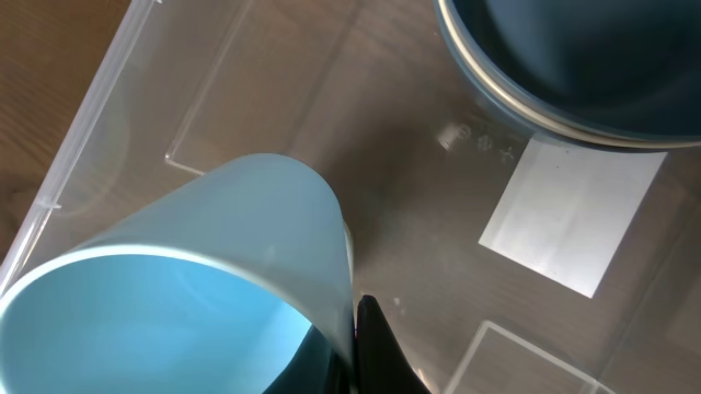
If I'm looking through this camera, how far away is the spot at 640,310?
205 mm.
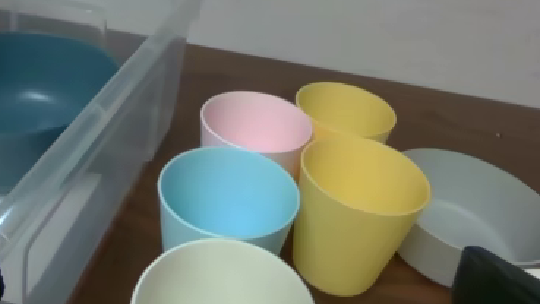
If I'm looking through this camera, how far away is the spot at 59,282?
249 mm.
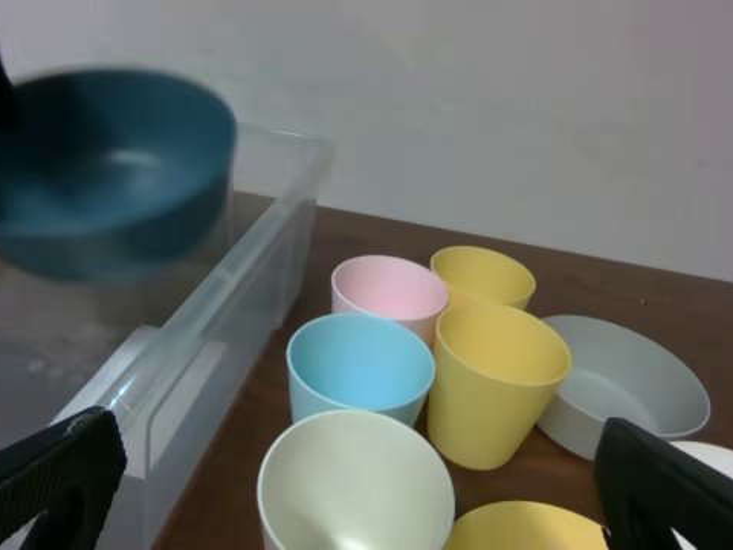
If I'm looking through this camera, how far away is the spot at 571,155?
551 mm.
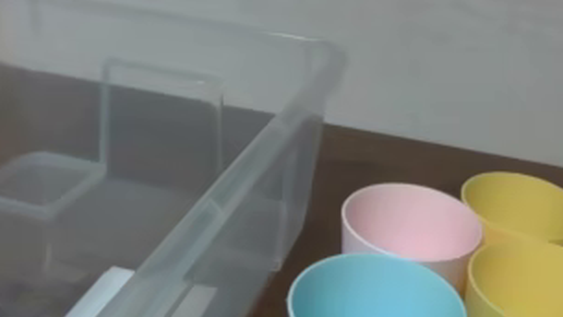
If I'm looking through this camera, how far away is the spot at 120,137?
485 mm.
